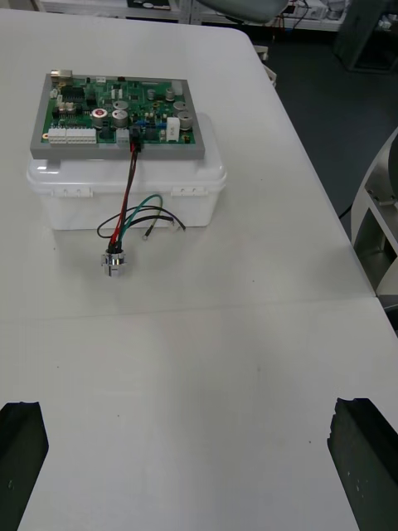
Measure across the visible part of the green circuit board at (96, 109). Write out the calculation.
Actual span ≈ 15.7 cm
Edge pixels: (47, 109), (174, 111)
Apparent span = √((174 − 47)² + (111 − 109)²) = 127 px
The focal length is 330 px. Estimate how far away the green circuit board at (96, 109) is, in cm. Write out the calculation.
Depth = focal length × actual span ÷ apparent span = 330 × 15.7 ÷ 127 = 40.8 cm
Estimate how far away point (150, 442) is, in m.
0.336
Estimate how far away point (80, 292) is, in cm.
42.2
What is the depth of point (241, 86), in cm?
78.5
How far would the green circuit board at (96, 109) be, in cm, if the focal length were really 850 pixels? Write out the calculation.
Depth = focal length × actual span ÷ apparent span = 850 × 15.7 ÷ 127 = 105.1 cm
